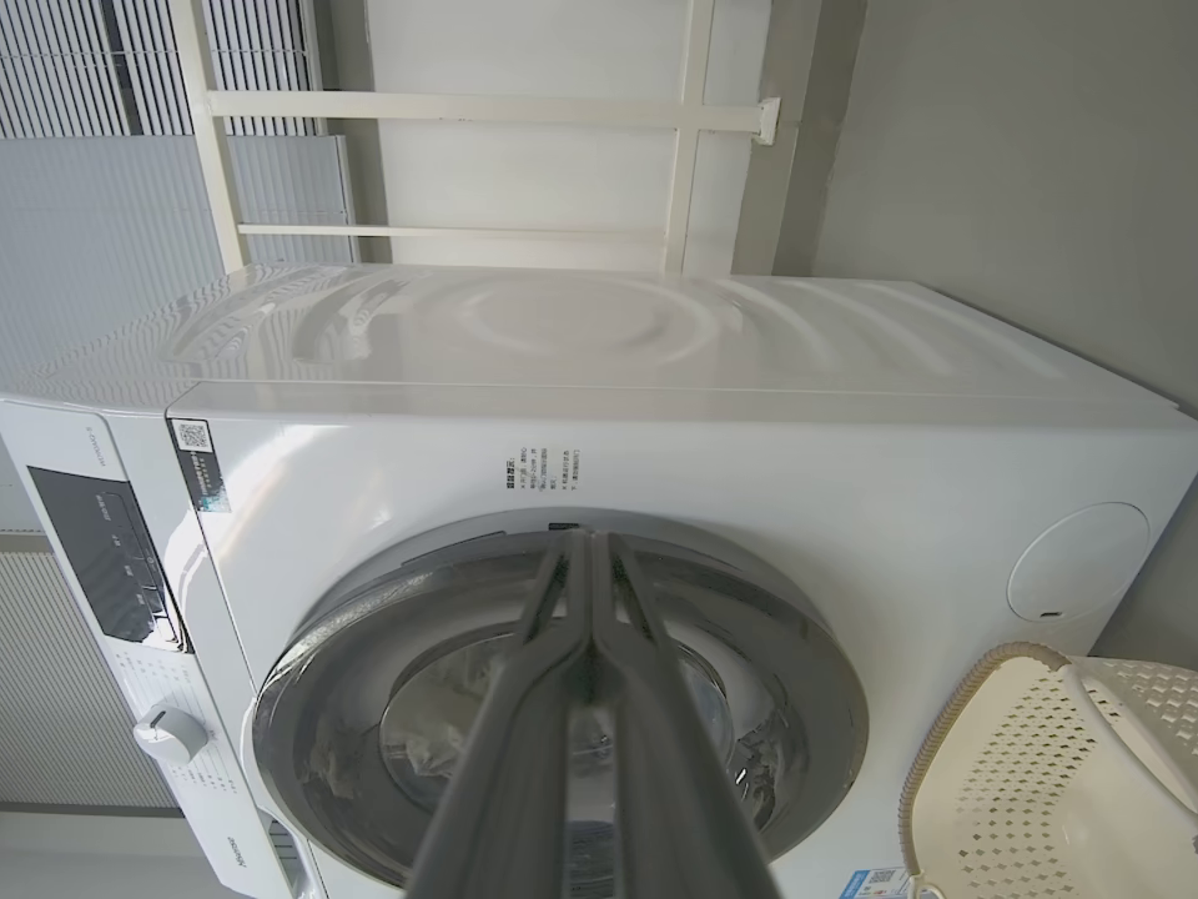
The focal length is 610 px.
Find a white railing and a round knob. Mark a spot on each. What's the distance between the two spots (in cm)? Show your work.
White railing: at (686, 116), depth ≈ 95.4 cm
Round knob: at (170, 734), depth ≈ 40.7 cm
Offset in the image plane ≈ 84.6 cm
Depth offset = 95.4 − 40.7 = 54.7 cm
Distance = √(offset in the image plane² + depth offset²) = √(84.6² + 54.7²) = 100.7 cm
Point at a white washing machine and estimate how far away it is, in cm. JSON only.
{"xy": [320, 451], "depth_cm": 32.5}
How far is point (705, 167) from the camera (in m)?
1.037
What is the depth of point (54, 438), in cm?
32.0
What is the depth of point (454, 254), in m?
1.063
